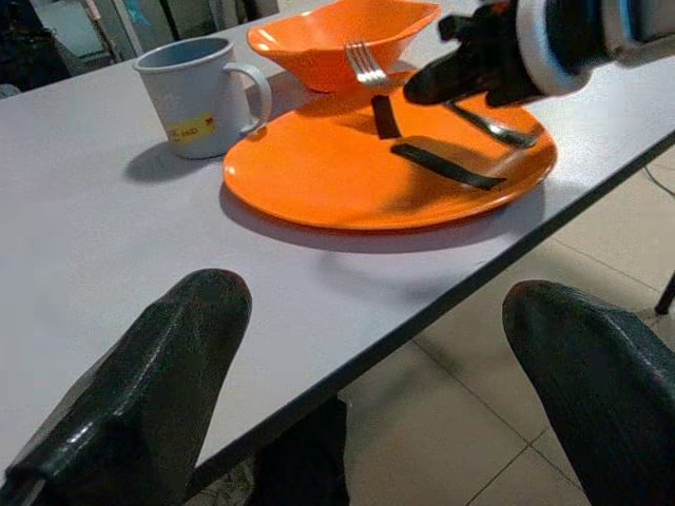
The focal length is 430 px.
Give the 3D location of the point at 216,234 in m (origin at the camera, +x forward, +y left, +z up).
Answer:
(0.271, 0.078, 0.012)

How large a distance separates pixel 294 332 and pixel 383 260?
63 millimetres

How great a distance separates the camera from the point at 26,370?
208mm

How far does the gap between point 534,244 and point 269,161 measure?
0.190 meters

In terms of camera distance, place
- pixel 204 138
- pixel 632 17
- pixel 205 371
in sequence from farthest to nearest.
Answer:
pixel 204 138
pixel 632 17
pixel 205 371

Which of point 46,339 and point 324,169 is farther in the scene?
point 324,169

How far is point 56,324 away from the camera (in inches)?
9.05

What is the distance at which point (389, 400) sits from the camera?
0.873 m

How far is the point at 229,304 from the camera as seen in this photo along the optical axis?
8.9 centimetres

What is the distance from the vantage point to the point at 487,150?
0.292 meters

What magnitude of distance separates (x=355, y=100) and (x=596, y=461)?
351 mm

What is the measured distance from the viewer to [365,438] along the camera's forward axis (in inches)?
32.67

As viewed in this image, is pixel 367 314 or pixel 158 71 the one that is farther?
pixel 158 71

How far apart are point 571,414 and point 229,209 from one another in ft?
0.819

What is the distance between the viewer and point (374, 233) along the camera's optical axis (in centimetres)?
25.0

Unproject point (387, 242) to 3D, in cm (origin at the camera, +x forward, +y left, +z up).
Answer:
(24.3, -2.6, 0.6)

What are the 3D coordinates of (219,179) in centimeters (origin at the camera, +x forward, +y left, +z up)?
(32.5, 9.2, 5.7)

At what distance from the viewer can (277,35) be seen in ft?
1.472

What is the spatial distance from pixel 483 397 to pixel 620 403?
0.862 metres

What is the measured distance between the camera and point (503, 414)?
0.824m

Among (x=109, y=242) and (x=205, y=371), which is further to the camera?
(x=109, y=242)

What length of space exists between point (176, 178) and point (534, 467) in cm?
77.2

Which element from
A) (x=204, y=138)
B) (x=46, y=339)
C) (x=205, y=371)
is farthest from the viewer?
(x=204, y=138)
